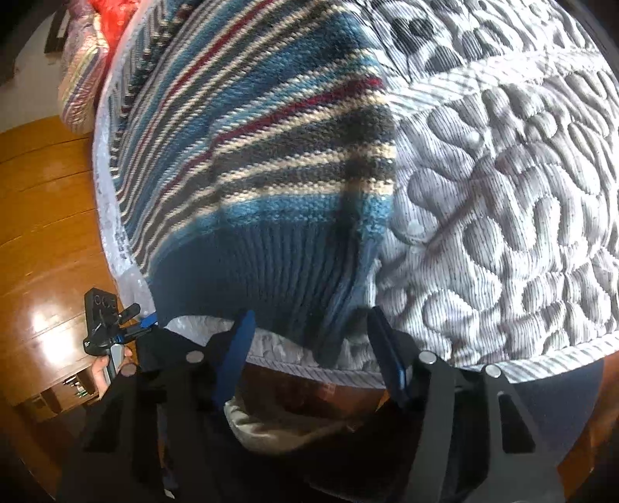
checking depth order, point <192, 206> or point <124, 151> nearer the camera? point <192, 206>
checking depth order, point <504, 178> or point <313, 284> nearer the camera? point <504, 178>
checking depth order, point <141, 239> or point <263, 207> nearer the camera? point <263, 207>
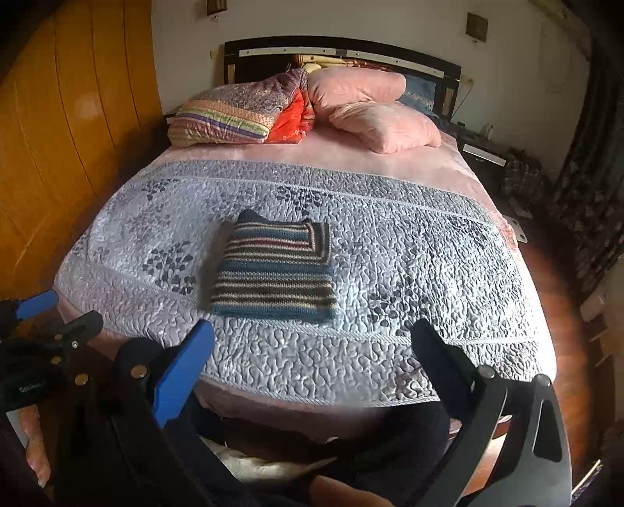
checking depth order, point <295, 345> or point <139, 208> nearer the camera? point <295, 345>
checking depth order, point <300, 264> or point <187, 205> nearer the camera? point <300, 264>
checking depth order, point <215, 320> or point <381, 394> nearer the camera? point <381, 394>
